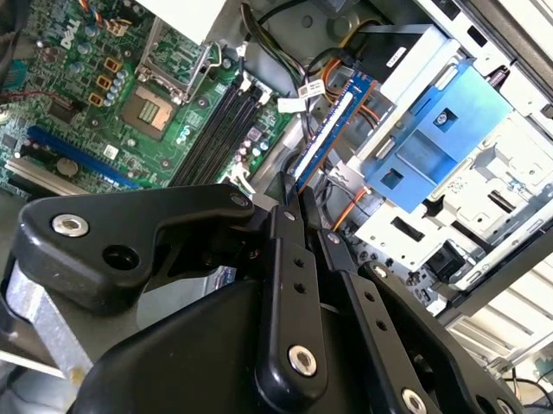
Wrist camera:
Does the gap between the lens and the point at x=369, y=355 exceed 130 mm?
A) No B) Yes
A
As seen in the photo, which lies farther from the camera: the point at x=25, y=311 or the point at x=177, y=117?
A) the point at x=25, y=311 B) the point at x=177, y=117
B
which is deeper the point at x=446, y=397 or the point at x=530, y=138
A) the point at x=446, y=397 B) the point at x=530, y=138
B
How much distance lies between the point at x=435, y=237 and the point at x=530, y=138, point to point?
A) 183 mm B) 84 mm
B
